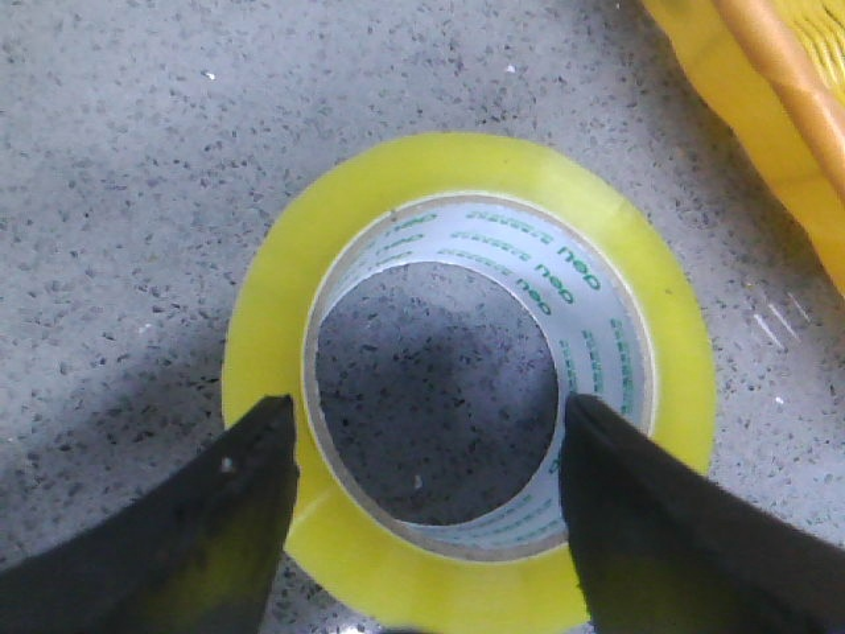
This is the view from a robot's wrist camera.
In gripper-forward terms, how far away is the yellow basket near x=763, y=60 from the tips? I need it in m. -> 0.084 meters
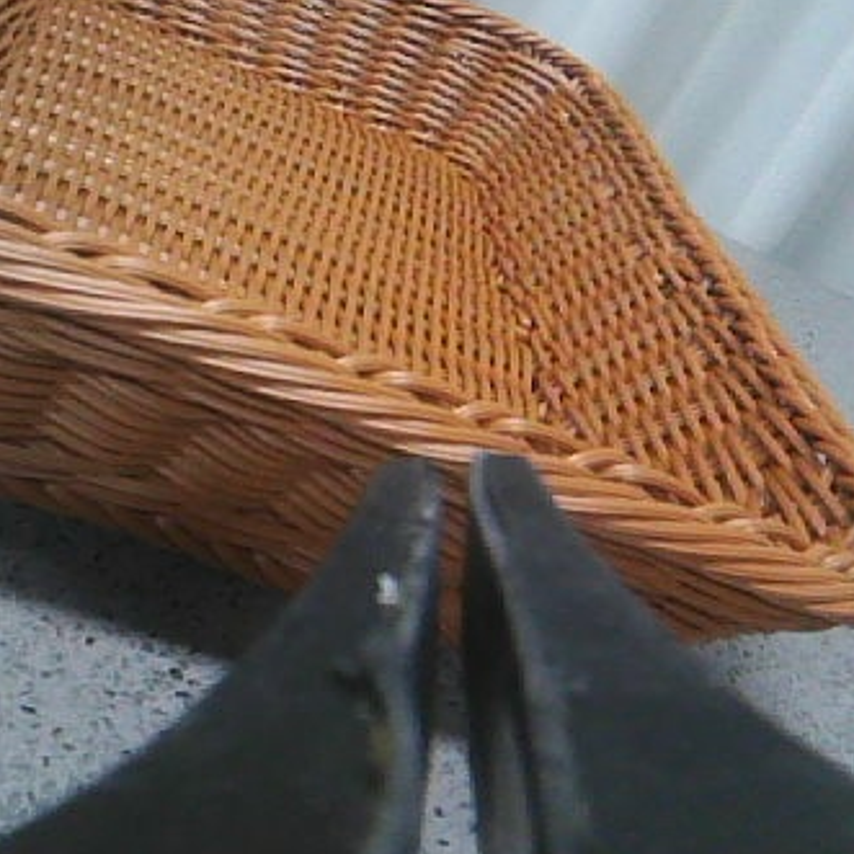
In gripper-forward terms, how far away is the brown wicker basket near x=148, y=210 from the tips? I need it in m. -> 0.213 meters
